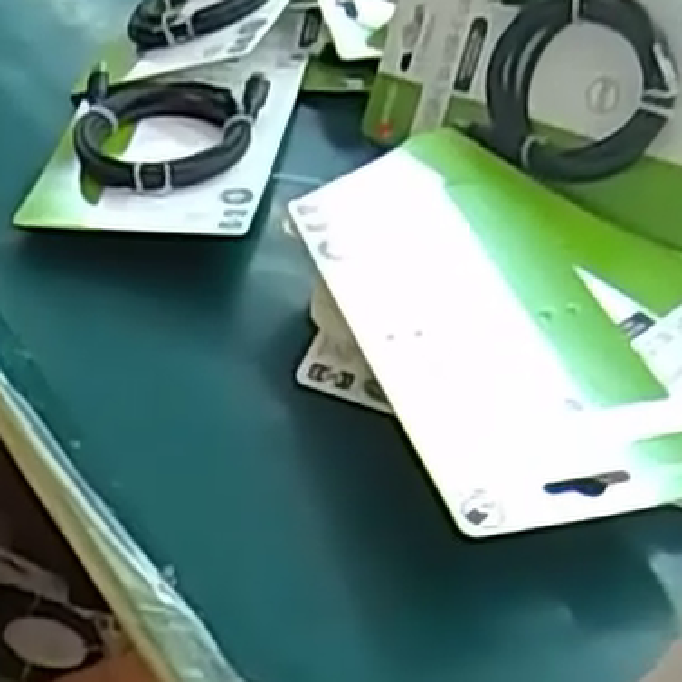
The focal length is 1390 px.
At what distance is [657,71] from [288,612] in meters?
0.262

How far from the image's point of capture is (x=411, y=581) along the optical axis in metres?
0.483

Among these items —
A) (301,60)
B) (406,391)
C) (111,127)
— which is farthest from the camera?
(301,60)

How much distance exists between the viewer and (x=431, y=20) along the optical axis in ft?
2.162

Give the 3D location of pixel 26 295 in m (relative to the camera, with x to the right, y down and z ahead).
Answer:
(-0.129, -0.019, 0.561)

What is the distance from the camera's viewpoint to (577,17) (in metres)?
0.607

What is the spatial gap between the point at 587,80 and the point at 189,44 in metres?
0.188

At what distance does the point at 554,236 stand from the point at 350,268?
10.0 cm

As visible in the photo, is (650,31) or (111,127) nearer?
(650,31)

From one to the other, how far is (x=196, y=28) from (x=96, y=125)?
0.267ft

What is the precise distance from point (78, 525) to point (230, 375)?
0.100m

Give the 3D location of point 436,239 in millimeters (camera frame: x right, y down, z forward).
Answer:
(38, -40, 561)

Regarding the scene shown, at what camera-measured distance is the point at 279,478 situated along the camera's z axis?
1.697ft

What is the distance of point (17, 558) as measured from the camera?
1.015 metres

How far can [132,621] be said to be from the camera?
0.449 metres

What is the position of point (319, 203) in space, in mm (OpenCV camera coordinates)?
(-9, -57, 580)

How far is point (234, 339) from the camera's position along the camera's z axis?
0.557 meters

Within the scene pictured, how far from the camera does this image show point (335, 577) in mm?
488

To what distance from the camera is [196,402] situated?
1.738ft

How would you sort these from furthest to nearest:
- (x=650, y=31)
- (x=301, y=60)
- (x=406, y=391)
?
(x=301, y=60) > (x=650, y=31) > (x=406, y=391)

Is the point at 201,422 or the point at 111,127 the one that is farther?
the point at 111,127

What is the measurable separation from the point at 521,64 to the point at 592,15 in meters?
0.038

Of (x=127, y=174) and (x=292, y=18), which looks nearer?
(x=127, y=174)
